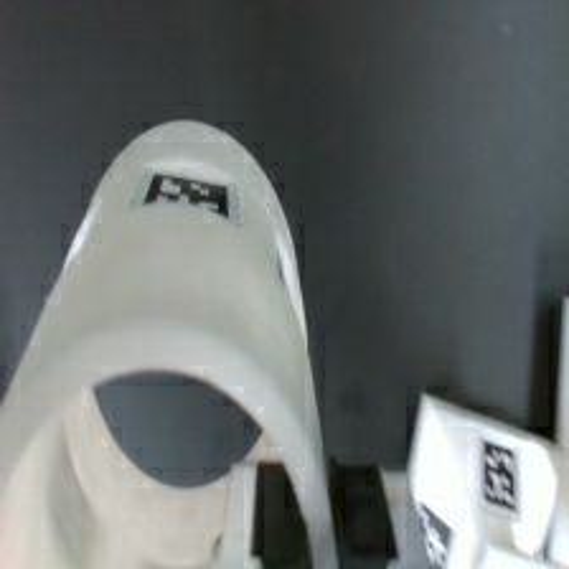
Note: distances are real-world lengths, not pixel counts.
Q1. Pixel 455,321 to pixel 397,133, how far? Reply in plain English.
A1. The distance separating pixel 455,321 and pixel 397,133 is roughly 7.2 centimeters.

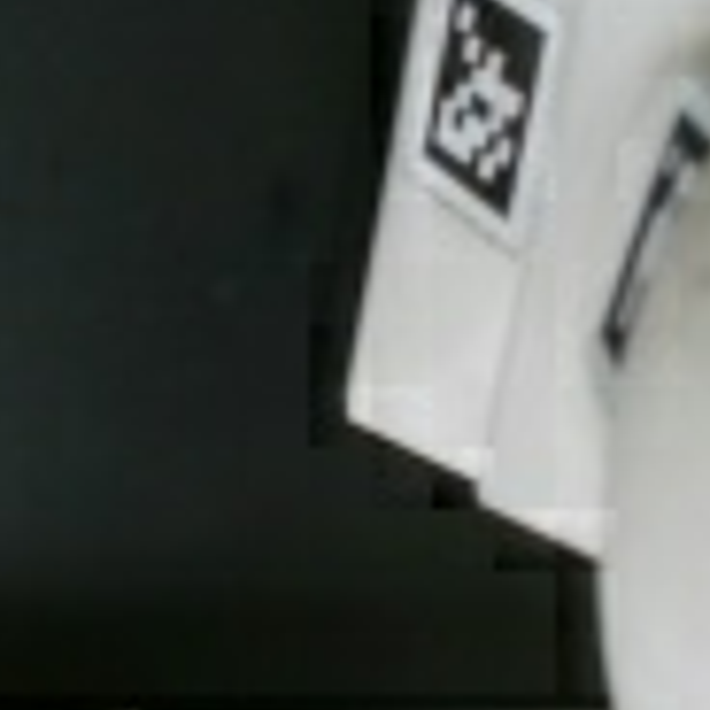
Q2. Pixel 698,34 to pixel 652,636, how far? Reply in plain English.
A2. The distance separating pixel 698,34 and pixel 652,636 is roughly 7.0 centimeters.

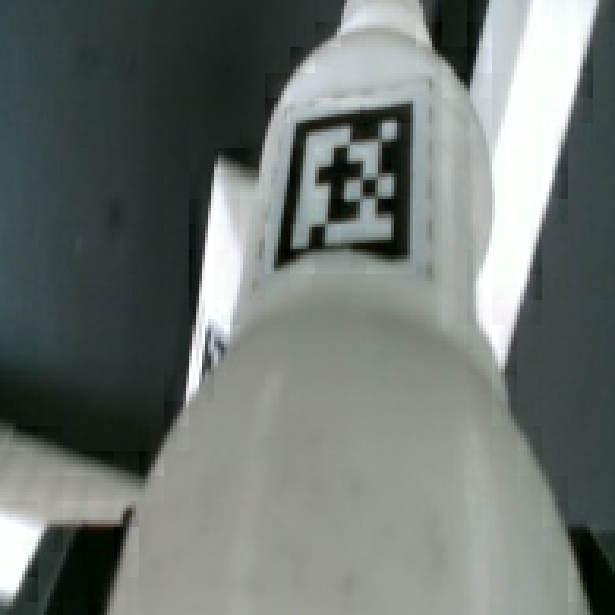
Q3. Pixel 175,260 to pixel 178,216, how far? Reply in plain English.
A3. The distance separating pixel 175,260 and pixel 178,216 is roughly 1.0 centimeters.

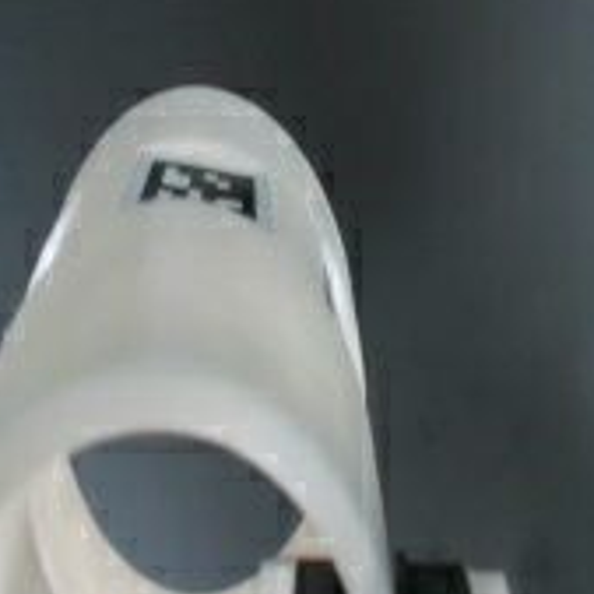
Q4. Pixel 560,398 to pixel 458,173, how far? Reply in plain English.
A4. The distance separating pixel 560,398 and pixel 458,173 is roughly 6.7 centimeters.

